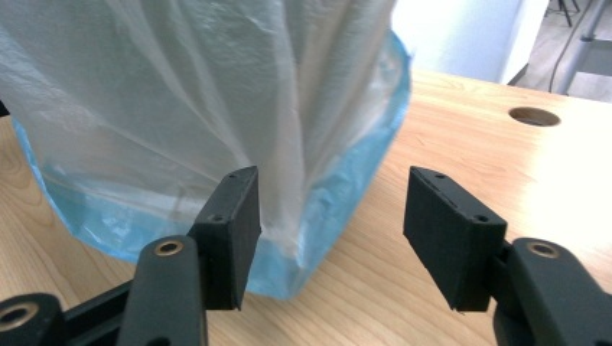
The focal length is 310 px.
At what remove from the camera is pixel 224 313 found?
180 millimetres

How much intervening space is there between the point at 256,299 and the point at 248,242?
11.4 cm

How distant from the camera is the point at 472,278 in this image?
75 millimetres

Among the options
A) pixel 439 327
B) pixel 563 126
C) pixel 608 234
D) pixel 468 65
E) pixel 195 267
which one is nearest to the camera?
pixel 195 267

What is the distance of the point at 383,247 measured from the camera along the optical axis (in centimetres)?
21.3

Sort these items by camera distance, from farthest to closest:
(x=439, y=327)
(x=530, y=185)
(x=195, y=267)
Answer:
(x=530, y=185) → (x=439, y=327) → (x=195, y=267)

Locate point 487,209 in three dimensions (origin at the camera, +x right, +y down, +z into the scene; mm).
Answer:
(45, 9, 77)

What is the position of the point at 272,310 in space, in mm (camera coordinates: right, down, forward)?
(-19, 79, 180)

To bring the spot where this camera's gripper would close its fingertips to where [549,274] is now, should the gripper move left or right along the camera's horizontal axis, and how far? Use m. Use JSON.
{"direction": "right", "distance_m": 0.037}

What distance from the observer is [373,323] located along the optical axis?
17.1 cm

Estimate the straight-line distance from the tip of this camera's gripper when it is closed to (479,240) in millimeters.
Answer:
52

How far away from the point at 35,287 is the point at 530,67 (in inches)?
106.74

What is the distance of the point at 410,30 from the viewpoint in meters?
1.678

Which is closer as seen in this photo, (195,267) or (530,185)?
(195,267)

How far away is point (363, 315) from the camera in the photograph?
175mm

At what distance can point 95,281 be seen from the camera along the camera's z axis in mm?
201

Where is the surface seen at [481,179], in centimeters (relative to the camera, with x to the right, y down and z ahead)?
(15.0, 0.6, 26.6)

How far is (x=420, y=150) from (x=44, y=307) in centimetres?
30.1

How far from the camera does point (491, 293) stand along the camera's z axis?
0.240ft

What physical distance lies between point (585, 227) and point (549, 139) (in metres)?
0.128

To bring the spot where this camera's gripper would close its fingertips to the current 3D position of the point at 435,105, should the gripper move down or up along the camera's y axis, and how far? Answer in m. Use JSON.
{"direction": "up", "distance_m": 0.089}

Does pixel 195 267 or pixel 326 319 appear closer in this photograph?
pixel 195 267

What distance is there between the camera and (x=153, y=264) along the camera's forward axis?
0.202ft

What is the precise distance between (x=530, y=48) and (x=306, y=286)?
2.365 m

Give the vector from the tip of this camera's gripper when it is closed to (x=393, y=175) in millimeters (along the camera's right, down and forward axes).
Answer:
(69, -4, 165)

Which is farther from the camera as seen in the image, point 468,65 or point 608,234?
point 468,65

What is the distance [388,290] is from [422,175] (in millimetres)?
113
